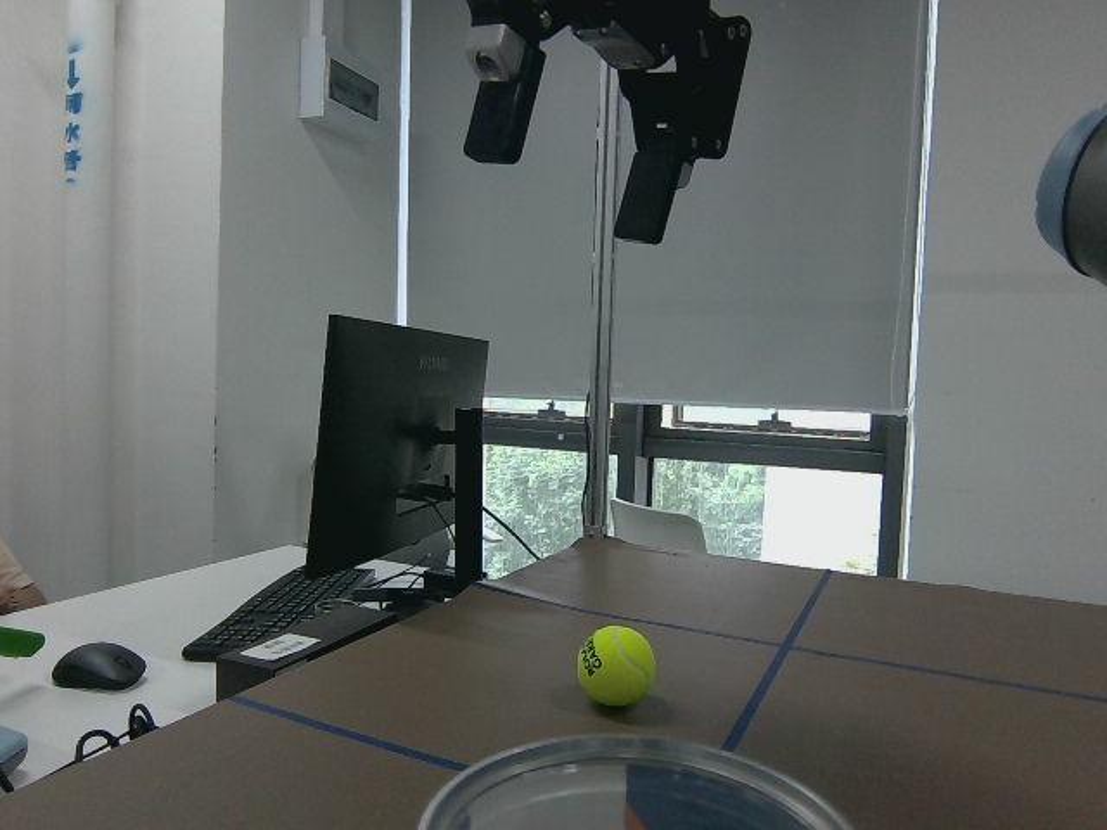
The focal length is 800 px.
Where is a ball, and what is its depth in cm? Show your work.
Location: (616, 666)
Endpoints: (617, 626), (617, 706)
Size in the image = 706 - 626 = 80 px
Physical size ~ 6.6 cm
Distance = focal length * physical size / size in the image = 800 * 6.6 / 80 = 66.0 cm
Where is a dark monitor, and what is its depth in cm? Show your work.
Location: (398, 453)
Endpoints: (394, 551), (415, 329)
Size in the image = sqrt((415 - 394)**2 + (551 - 329)**2) = 223 px
Physical size ~ 31.0 cm
Distance = focal length * physical size / size in the image = 800 * 31.0 / 223 = 111.2 cm
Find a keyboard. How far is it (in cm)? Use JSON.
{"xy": [289, 600], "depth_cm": 123.8}
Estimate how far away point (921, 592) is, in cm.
111.9
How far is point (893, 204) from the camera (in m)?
2.255
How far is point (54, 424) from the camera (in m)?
2.229
